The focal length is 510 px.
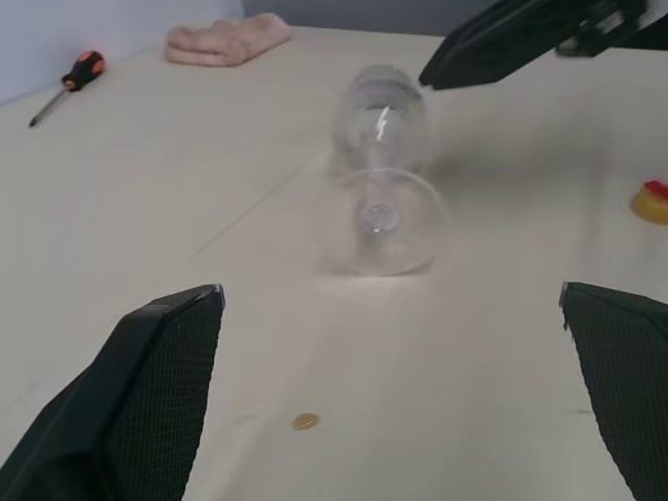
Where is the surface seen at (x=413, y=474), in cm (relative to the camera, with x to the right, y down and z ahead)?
(3.0, 8.4, 18.5)

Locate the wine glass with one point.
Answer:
[378, 190]

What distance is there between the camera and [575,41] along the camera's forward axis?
0.773ft

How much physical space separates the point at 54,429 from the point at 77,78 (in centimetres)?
64.9

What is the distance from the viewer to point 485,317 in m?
0.246

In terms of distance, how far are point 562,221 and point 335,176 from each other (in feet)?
0.525

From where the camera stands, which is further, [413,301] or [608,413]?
[413,301]

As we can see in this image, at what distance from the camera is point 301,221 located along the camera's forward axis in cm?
33.0

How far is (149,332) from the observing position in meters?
0.074

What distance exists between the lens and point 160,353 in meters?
0.073

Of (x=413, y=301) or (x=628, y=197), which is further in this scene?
(x=628, y=197)

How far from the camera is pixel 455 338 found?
237 millimetres

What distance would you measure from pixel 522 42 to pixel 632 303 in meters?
0.189

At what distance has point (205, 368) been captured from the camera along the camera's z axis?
0.304ft

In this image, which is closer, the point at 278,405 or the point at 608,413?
the point at 608,413

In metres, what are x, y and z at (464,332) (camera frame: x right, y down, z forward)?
(0.063, 0.040, 0.240)

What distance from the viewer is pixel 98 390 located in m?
0.064

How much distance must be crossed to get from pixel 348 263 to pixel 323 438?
113 mm
